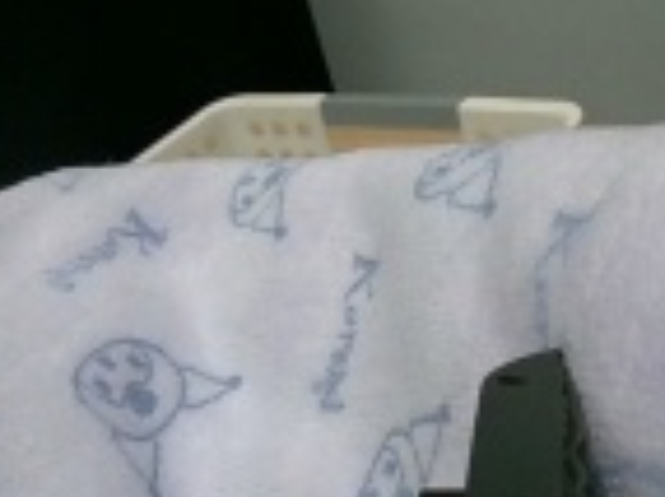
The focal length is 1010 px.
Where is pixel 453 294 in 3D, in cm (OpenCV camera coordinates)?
(1.7, 0.6, 14.2)

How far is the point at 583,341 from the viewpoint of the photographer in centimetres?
10.0

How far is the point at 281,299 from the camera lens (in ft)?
0.552

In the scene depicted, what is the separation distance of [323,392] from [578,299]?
5.3 cm

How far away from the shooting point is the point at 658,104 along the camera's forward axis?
155.1 cm

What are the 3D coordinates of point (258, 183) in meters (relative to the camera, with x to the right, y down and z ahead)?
(-0.012, -0.011, 0.186)

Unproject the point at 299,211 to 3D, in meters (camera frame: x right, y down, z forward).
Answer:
(-0.005, -0.006, 0.177)

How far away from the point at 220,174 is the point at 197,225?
1.2 cm

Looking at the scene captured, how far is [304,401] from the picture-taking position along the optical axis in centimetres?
14.8

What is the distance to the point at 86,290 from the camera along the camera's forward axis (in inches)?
7.13

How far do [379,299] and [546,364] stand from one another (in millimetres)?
54

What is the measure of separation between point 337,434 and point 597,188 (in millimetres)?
49

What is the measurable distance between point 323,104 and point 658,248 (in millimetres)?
423

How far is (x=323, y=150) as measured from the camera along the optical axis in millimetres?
519

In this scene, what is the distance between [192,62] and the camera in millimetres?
1446

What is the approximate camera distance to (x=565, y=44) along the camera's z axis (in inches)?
62.32

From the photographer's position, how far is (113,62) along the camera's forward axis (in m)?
1.361
